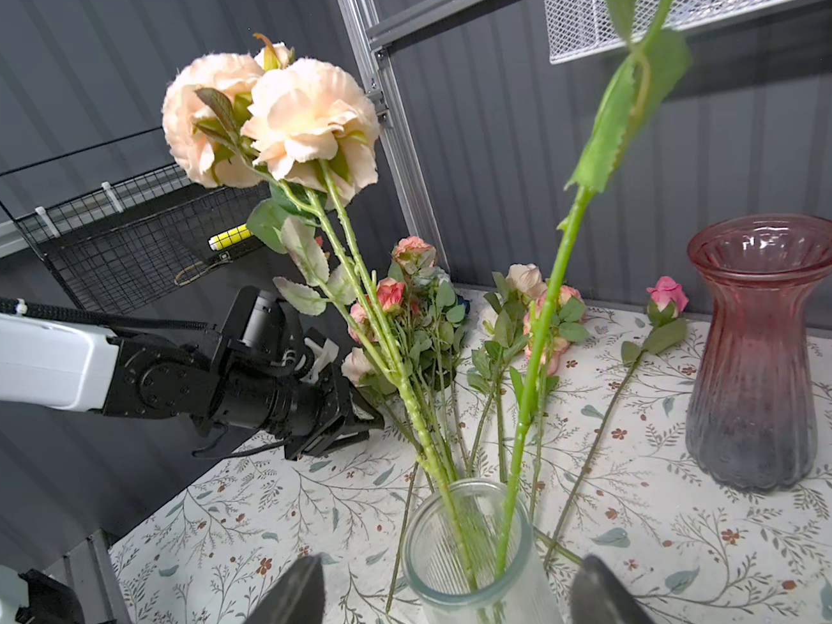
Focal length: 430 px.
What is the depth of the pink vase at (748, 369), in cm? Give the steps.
True span ≈ 22.1 cm
Edges: (728, 484), (775, 214)
Span in pixels = sqrt((775 - 728)^2 + (484 - 214)^2) = 274 px
Depth = focal length * true span / span in pixels = 430 * 22.1 / 274 = 34.7 cm
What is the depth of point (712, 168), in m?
0.548
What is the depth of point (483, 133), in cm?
74.9
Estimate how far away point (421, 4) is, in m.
0.674
